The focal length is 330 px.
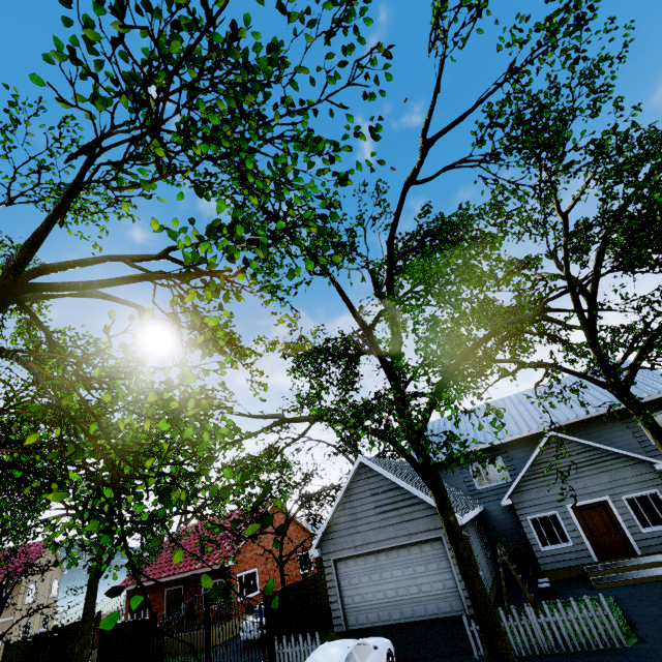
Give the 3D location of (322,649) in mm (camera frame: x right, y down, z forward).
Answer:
(-252, 9121, 9492)

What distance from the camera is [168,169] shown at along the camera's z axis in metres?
3.75

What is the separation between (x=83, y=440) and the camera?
19.1 feet

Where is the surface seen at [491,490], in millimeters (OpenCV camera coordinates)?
(9430, 9370, 19406)

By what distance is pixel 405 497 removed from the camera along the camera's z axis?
14.2 m

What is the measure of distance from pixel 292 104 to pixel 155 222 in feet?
7.93

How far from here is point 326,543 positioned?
49.3 ft

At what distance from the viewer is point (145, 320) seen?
4.11 metres

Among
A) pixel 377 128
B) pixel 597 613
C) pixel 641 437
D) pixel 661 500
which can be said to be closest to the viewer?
pixel 377 128

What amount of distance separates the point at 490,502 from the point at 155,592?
23.2 m

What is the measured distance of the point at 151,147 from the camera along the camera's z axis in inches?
172

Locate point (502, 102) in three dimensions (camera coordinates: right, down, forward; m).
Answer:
(4.08, -5.43, 7.89)

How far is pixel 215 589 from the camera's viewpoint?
272cm

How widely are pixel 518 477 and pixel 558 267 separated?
1021cm

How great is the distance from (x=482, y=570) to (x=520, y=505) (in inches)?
147

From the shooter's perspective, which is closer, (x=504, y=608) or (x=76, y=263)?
(x=76, y=263)

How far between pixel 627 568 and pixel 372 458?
10674mm

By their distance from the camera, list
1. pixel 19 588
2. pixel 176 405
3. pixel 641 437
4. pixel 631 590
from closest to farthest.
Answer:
pixel 176 405 → pixel 631 590 → pixel 641 437 → pixel 19 588

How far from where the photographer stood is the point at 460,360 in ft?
33.2

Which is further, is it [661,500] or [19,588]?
[19,588]

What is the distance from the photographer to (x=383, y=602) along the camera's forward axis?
1327 centimetres

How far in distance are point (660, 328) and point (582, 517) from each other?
9365mm

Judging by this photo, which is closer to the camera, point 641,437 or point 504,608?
point 504,608
